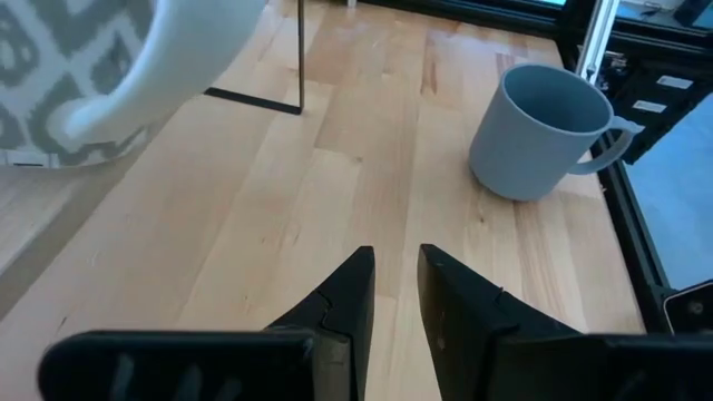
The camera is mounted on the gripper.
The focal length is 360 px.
**Question:** Compute the depth of the surface at (18, 146) in camera coordinates. (Unit: inches)
**Answer:** From where the picture was taken, the surface at (18, 146) is about 3.5 in away.

**Question:** Is the grey-blue mug at (539, 127) out past 5.7 in from the camera?
**Answer:** Yes.

**Question:** What's the distance to the surface at (157, 314) from the camera position? (Unit: inches)
**Answer:** The distance between the lens and the surface at (157, 314) is 9.1 in.

**Question:** hey which is further back, the surface at (291, 244) or the surface at (138, 93)
**Answer:** Of the surface at (291, 244) and the surface at (138, 93), the one sitting further away is the surface at (291, 244).

**Question:** Depth to the surface at (86, 198), please. (Unit: inches)
**Answer:** The estimated depth of the surface at (86, 198) from the camera is 4.6 in.

**Question:** Which is nearer to the camera, would you say: the surface at (516, 292) or the surface at (421, 149)?
**Answer:** In the comparison between the surface at (516, 292) and the surface at (421, 149), the closer to the camera is the surface at (516, 292).

**Question:** Taking depth into account, what's the distance between the grey-blue mug at (539, 127) and the surface at (86, 198)? (Unit: inches)
**Answer:** The surface at (86, 198) lies at a distance from the grey-blue mug at (539, 127) of about 10.7 in.

